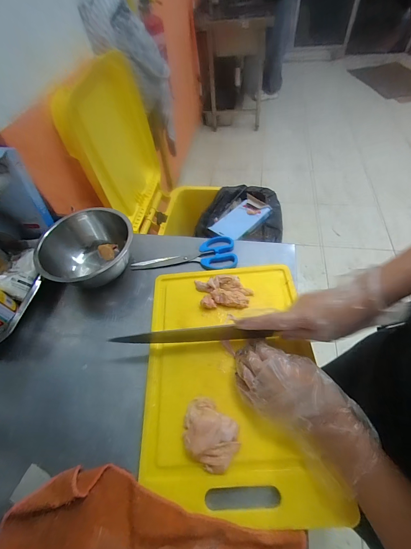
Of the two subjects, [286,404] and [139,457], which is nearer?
[286,404]

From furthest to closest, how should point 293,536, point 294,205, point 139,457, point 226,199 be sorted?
point 294,205, point 226,199, point 139,457, point 293,536

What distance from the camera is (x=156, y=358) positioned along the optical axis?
1.288 ft

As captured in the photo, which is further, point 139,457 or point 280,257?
point 280,257

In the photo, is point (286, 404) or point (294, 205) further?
point (294, 205)

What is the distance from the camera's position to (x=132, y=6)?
0.802 meters

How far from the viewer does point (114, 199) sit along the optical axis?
2.699 ft

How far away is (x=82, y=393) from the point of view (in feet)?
1.269

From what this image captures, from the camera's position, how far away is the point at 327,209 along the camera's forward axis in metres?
1.689

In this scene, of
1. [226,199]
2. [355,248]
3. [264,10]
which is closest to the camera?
[226,199]

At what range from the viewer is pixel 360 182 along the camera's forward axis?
190.1cm

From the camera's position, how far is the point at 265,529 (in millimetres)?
274

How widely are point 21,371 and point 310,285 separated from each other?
4.215 feet

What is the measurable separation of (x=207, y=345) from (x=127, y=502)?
0.206m

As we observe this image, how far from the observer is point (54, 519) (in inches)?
11.89

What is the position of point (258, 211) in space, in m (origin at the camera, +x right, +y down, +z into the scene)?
(0.181, -0.217, 0.881)

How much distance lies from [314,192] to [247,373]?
2.047 m

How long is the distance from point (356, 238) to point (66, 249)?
1.611 meters

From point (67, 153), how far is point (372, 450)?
74.5 centimetres

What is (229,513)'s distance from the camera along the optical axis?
28.9cm

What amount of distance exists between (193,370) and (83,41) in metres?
1.151

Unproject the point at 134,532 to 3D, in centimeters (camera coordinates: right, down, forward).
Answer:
(-7.8, 28.0, 27.9)

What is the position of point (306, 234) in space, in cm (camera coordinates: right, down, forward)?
(62.7, -24.4, 158.3)
